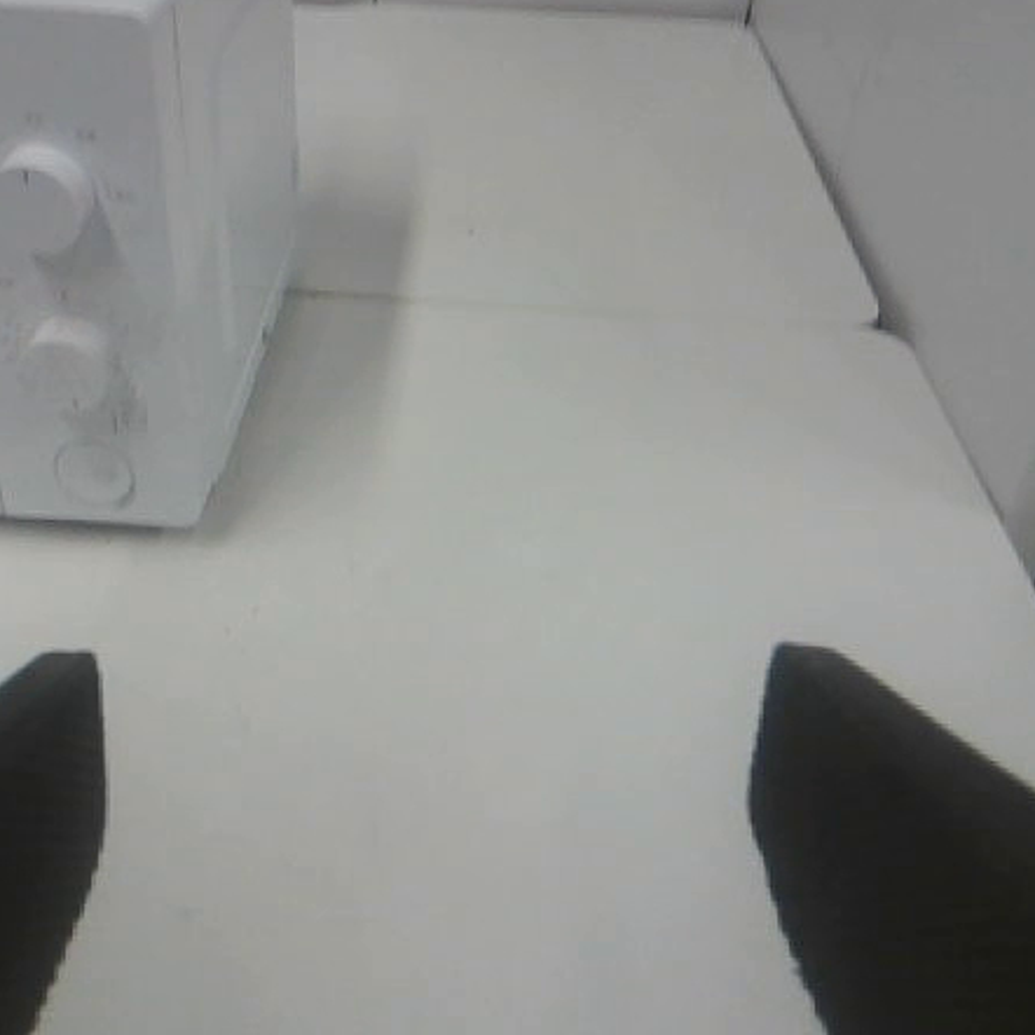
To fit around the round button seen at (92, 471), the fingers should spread 1.4 inches.
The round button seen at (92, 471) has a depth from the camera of 21.1 inches.
